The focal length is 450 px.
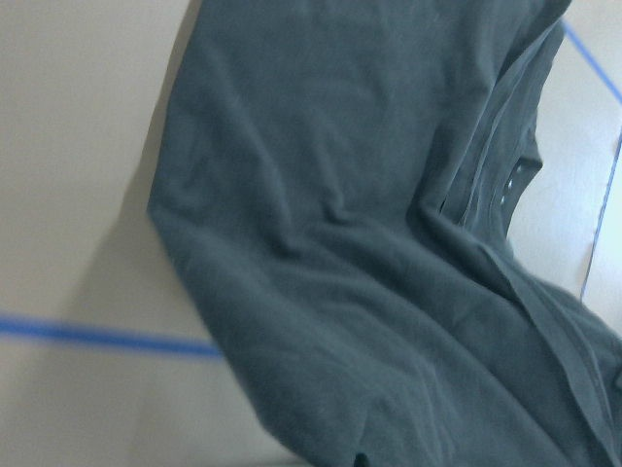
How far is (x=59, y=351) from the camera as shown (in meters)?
0.24

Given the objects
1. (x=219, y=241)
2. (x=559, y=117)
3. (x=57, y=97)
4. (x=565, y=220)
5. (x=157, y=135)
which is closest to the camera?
(x=57, y=97)

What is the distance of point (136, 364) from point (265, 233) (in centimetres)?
10.9

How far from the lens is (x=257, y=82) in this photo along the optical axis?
28.3 cm

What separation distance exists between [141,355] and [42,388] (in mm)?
51

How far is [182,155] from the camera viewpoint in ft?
0.86

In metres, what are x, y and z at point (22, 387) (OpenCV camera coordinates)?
(-0.148, 0.078, 0.231)

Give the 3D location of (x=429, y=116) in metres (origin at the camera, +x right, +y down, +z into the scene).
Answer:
(0.094, -0.096, 0.361)

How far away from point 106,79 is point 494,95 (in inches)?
12.37

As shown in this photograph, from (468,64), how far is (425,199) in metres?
0.12

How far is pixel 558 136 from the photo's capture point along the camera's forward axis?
0.51 metres

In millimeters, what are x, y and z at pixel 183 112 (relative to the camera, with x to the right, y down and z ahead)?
(-73, -71, 259)

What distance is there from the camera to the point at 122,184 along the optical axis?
24.6cm

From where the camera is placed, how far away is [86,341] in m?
0.25

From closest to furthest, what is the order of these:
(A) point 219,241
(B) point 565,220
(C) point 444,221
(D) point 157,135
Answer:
(D) point 157,135 < (A) point 219,241 < (C) point 444,221 < (B) point 565,220

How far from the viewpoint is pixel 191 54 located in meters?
0.26

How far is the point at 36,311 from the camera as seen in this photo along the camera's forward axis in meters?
0.23

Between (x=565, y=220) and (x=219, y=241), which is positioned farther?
(x=565, y=220)

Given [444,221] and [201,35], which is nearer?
[201,35]

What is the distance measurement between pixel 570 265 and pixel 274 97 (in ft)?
1.51

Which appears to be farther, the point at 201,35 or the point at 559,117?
the point at 559,117

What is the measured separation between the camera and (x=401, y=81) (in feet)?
1.12

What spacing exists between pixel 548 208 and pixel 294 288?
0.36m
